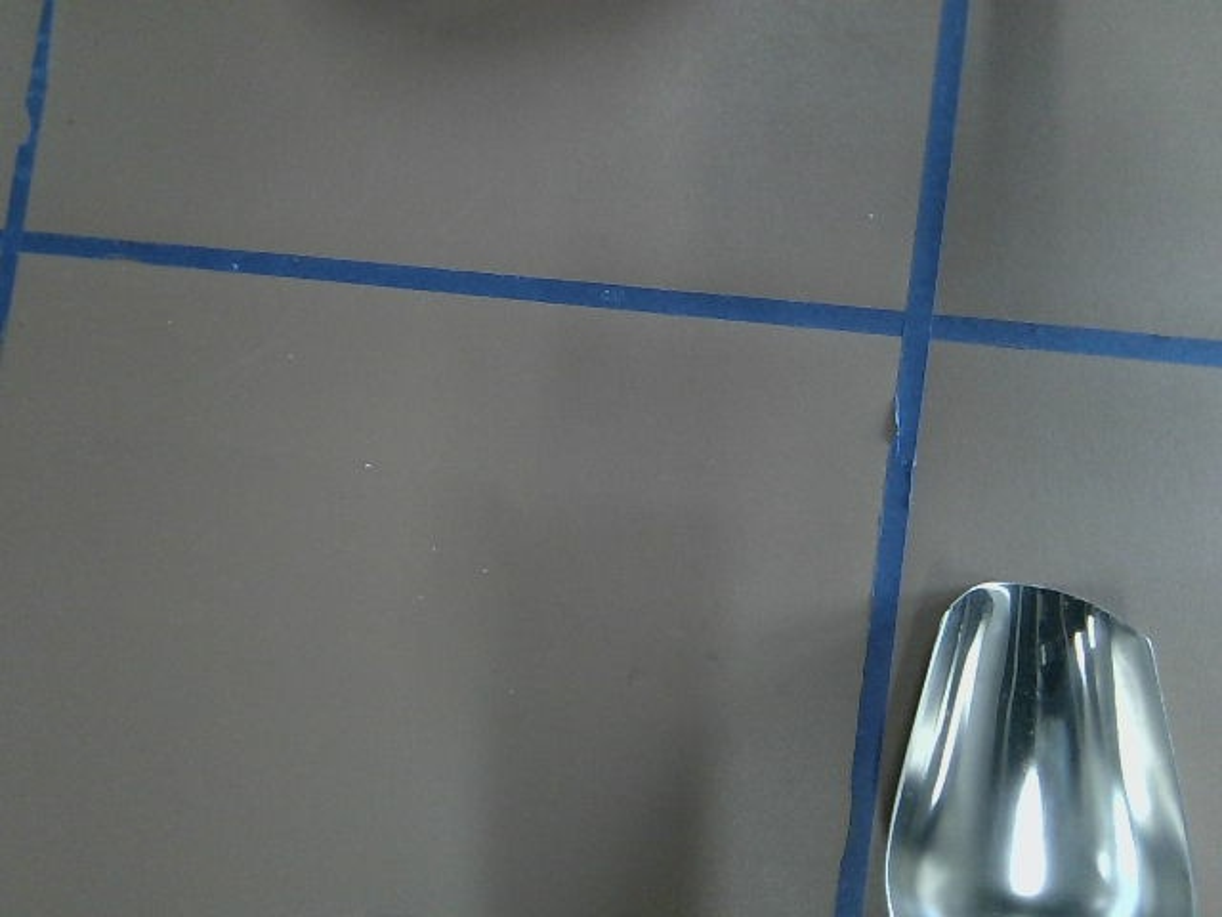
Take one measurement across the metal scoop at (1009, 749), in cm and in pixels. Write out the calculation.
Real span: about 9.1 cm
Edge pixels: (905, 749), (1171, 749)
Span in the image = 1171 - 905 = 266 px
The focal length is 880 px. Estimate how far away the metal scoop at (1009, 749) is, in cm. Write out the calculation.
Distance from the camera = focal length * real span / span in the image = 880 * 9.1 / 266 = 30.1 cm
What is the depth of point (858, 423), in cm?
34.3
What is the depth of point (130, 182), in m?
0.395
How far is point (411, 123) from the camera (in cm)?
37.8
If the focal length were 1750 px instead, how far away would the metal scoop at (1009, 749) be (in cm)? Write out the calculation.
Distance from the camera = focal length * real span / span in the image = 1750 * 9.1 / 266 = 59.9 cm
